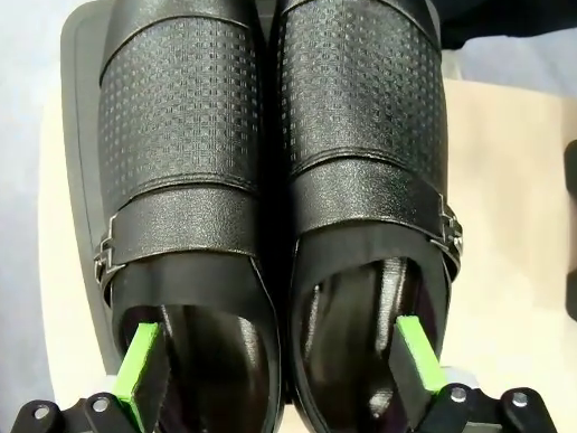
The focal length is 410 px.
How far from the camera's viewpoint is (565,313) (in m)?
0.33

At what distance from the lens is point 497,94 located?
32.8 centimetres

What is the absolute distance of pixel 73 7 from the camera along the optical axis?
115.4 cm

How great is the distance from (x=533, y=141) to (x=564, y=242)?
0.334ft

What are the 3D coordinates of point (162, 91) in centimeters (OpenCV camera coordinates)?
(-4.4, -4.4, 13.3)

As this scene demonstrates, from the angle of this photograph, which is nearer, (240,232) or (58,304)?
(240,232)

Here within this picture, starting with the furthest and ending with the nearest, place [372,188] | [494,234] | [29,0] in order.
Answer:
1. [29,0]
2. [494,234]
3. [372,188]

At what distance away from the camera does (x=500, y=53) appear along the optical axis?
1250 mm

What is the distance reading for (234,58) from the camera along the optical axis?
13.9 centimetres

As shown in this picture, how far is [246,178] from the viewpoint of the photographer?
0.14 m

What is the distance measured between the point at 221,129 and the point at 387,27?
0.07 m

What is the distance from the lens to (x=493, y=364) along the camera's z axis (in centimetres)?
32.7

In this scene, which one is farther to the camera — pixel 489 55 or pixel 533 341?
pixel 489 55

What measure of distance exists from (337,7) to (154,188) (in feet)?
0.31

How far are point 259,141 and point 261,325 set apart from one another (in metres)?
0.06

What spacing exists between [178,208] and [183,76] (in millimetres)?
47

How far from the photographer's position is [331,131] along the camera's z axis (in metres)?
0.14

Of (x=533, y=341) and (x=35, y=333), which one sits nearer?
(x=533, y=341)

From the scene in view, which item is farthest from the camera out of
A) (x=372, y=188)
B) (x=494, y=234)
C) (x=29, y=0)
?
(x=29, y=0)

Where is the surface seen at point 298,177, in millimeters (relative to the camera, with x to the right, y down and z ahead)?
(3, -13, 137)

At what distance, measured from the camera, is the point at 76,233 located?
0.24 metres

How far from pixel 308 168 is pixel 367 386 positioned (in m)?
0.08

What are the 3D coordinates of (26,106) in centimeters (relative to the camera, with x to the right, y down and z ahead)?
(-89.0, -37.5, 114.3)
